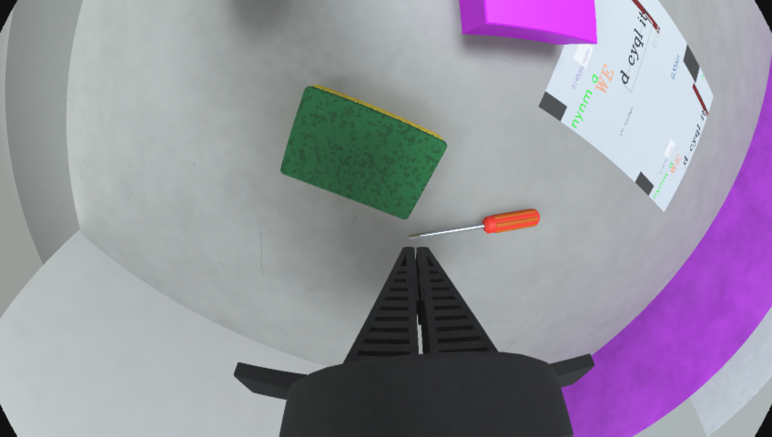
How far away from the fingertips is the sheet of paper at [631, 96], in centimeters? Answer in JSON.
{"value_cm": 27.9}
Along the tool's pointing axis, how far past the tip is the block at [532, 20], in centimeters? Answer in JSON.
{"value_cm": 6.6}
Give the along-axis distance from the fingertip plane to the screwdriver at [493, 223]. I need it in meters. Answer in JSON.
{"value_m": 0.094}
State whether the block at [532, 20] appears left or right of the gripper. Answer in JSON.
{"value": "right"}
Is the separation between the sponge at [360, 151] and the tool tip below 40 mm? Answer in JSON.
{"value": false}
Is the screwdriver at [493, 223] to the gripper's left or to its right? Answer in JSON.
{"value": "right"}
